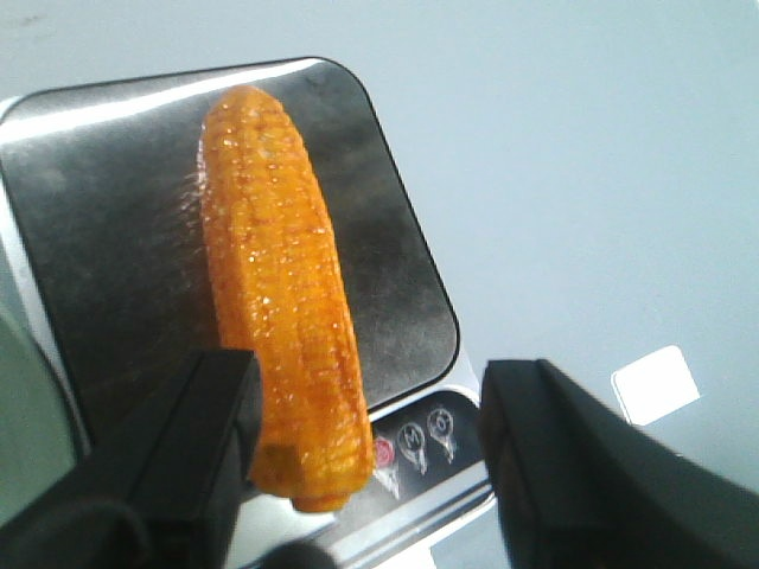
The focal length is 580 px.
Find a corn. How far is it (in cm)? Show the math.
Pixel: (280, 302)
Edges: (236, 88), (323, 510)
Span in pixels = sqrt((323 - 236)^2 + (510 - 88)^2) = 431 px
Real span ≈ 13.2 cm
Distance from the camera = focal length * real span / span in pixels = 580 * 13.2 / 431 = 17.8 cm
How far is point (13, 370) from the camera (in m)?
0.18
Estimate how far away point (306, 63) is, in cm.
23.7
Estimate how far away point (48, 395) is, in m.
0.18
